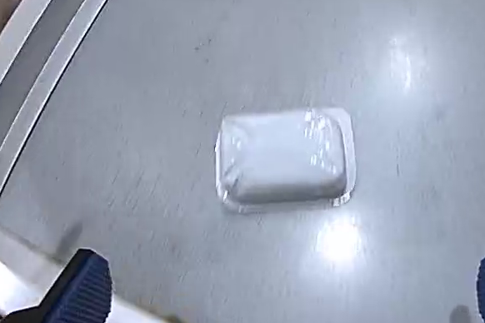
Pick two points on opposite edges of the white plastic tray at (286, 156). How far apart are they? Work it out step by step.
True size ≈ 3.1 cm
Edges: (281, 111), (288, 204)
Apparent size = √((288 - 281)² + (204 - 111)²) = 93 px
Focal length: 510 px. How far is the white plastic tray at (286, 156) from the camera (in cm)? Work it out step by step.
Depth = focal length · true size / apparent size = 510 · 3.1 / 93 = 17.0 cm
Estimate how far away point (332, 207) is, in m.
0.17
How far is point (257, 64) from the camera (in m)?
0.20
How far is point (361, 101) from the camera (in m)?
0.19
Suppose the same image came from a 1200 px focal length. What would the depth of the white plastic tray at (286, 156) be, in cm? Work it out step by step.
Depth = focal length · true size / apparent size = 1200 · 3.1 / 93 = 40.0 cm
